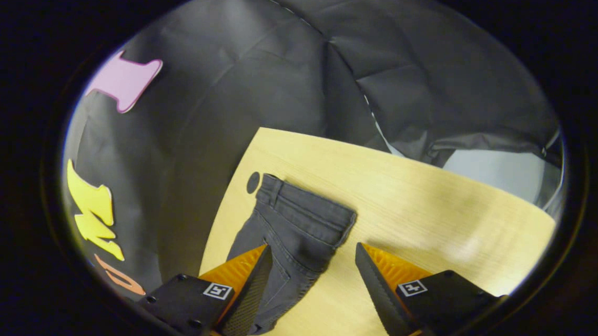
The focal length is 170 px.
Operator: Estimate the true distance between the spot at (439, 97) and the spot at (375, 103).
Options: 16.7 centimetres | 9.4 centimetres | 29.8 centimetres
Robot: 29.8 centimetres
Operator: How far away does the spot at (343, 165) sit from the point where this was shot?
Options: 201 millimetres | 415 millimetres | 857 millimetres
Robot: 201 millimetres
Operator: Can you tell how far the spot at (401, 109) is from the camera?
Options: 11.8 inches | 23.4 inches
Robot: 23.4 inches
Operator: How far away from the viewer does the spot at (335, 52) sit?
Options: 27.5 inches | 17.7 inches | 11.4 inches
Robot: 17.7 inches
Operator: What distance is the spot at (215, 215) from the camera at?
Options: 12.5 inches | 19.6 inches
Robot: 19.6 inches
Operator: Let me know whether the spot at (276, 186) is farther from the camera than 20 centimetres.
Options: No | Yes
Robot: Yes
